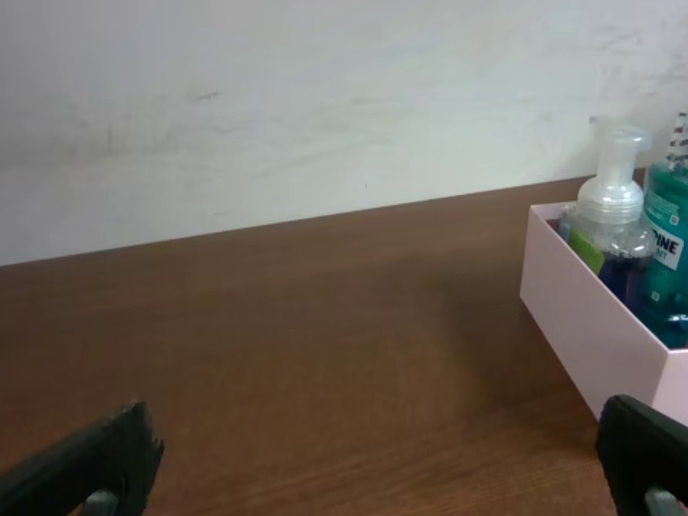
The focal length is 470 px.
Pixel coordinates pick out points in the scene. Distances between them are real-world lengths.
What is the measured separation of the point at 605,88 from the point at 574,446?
1.800ft

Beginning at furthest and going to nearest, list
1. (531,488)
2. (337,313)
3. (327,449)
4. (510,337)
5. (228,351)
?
(337,313), (228,351), (510,337), (327,449), (531,488)

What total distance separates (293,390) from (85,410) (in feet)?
0.505

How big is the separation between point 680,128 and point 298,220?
0.447 m

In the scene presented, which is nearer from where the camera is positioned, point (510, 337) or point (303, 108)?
point (510, 337)

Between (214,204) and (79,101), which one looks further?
(214,204)

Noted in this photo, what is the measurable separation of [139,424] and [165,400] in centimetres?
29.2

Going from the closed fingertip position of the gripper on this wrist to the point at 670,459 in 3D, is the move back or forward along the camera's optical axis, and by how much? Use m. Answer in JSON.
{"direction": "back", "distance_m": 0.026}

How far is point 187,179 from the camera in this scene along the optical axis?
586 millimetres

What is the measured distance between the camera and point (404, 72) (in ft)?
1.880

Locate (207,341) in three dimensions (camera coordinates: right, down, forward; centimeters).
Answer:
(-11.8, 7.3, 41.6)

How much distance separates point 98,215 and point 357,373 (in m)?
0.406

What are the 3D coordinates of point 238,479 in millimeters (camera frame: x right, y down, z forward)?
(-64, 136, 291)

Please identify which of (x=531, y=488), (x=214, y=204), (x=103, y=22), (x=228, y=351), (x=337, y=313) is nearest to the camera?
(x=531, y=488)

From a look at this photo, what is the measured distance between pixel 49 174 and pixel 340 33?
371 millimetres

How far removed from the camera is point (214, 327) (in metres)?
0.435

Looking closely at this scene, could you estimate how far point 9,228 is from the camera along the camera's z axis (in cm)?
57.7

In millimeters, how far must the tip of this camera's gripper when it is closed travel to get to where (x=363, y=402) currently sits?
249

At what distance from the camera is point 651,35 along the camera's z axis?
0.605 m

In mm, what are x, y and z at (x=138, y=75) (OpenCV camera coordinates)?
(-224, -200, 527)

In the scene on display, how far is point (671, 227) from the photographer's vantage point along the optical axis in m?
0.303

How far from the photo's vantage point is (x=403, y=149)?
617 millimetres

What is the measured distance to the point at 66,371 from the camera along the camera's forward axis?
0.402 m

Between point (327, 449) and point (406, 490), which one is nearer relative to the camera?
point (406, 490)

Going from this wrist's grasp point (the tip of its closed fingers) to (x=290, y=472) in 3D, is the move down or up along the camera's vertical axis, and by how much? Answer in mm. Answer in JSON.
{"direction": "down", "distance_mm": 99}

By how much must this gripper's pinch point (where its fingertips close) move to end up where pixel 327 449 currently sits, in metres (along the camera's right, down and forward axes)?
(-0.017, 0.090, 0.208)

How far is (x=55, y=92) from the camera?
521mm
